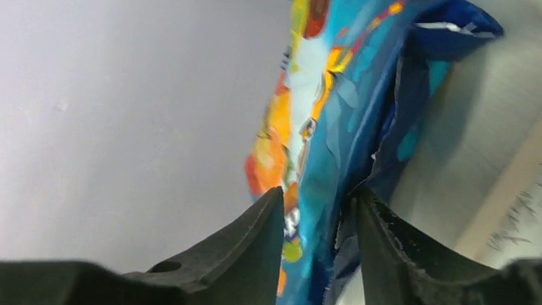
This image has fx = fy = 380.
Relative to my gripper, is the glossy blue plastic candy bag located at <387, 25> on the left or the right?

Right

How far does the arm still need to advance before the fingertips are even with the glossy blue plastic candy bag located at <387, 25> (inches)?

1.2 in

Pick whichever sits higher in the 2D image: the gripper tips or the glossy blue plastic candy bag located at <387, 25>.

The glossy blue plastic candy bag located at <387, 25>

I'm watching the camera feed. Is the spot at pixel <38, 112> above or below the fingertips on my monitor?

Above

